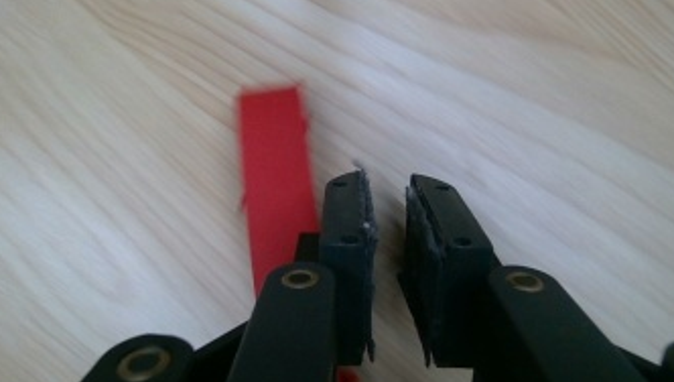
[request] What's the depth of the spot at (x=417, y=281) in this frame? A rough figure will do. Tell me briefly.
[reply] That's 3 inches.
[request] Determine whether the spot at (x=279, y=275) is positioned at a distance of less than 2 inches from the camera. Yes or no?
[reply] no
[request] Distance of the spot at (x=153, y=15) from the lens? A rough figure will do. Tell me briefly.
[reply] Maybe 5 inches.
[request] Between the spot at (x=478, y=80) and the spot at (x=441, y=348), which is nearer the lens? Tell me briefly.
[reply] The spot at (x=441, y=348).
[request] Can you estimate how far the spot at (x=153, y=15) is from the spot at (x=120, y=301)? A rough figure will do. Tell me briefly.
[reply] roughly 3 inches
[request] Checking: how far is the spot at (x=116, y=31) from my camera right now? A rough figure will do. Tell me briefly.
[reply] The camera is 5 inches from the spot at (x=116, y=31).
